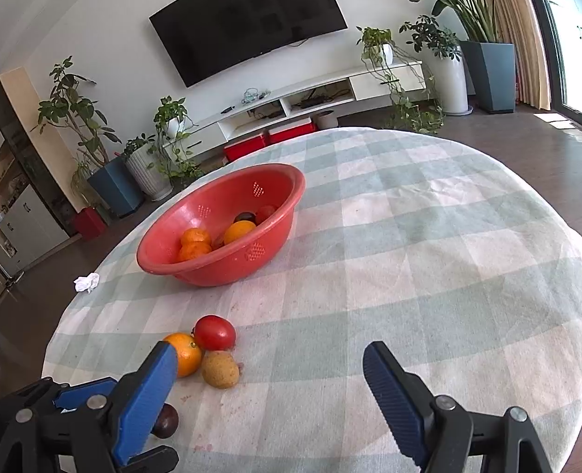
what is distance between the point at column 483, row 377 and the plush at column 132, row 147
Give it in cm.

not visible

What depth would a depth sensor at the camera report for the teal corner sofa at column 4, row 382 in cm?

not in the image

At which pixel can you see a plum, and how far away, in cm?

column 168, row 420, 15.4 cm

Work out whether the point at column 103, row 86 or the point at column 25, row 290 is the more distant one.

the point at column 25, row 290

